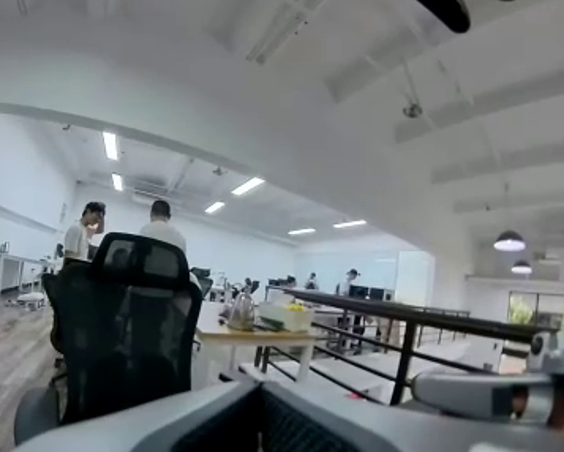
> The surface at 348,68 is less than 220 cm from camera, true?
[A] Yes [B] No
B
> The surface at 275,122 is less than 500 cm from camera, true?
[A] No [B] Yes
B
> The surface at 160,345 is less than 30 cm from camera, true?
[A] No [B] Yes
A
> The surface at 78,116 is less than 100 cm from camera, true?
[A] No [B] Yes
A
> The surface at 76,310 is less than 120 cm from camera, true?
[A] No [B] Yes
B
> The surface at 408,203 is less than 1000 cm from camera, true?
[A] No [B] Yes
B
